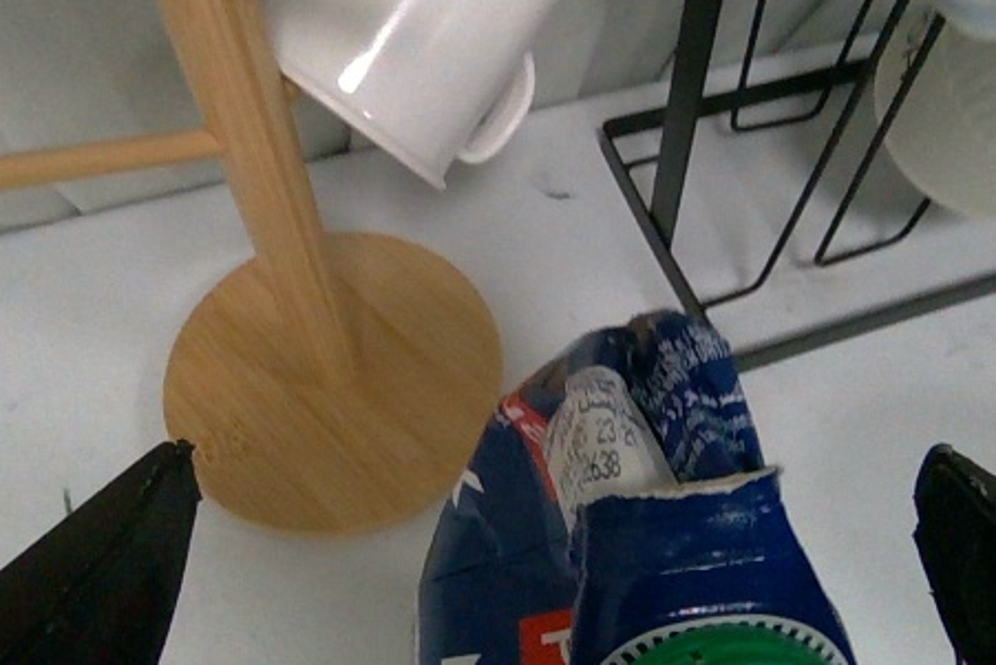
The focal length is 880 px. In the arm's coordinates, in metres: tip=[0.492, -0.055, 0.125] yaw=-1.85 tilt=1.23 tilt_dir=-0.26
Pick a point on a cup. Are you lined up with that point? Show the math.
Cup: pixel (407, 14)
Spot straight below the gripper: (526, 631)
Gap right in the image ≈ -0.025 m
Gap up in the image ≈ 0.142 m
Image right, in the arm's axes = (cos(yaw), sin(yaw)) = (cos(-1.85), sin(-1.85)) = (-0.276, -0.961)
Image up, in the arm's axes = (-sin(yaw), cos(yaw)) = (0.961, -0.276)
Move = gap right × image right + gap up × image up = -0.025 × (-0.276, -0.961) + 0.142 × (0.961, -0.276) = (0.143, -0.015) m
Target = tip + move = (0.492, -0.055) + (0.143, -0.015) = (0.635, -0.070) m
Length of the move = √(0.143² + (-0.015)²) = 0.144 m
Lined up (within 0.02 m)? 0.144 ≥ 0.02, so no
